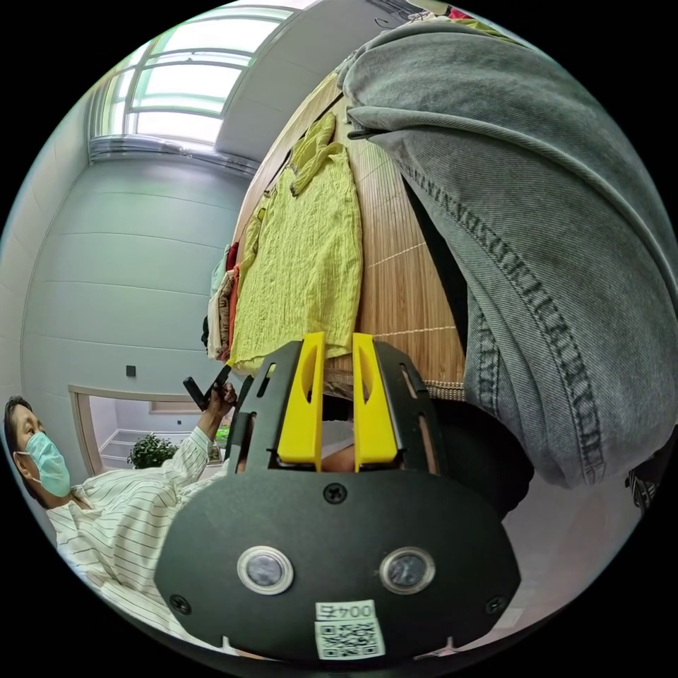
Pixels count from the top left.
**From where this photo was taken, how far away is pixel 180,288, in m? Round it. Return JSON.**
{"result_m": 1.54}

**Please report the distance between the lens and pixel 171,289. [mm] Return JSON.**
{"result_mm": 1477}

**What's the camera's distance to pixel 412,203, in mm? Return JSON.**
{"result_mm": 141}

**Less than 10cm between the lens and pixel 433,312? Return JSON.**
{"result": false}

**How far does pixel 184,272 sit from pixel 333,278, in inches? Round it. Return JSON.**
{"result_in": 86}

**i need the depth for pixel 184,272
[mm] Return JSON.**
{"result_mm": 1553}

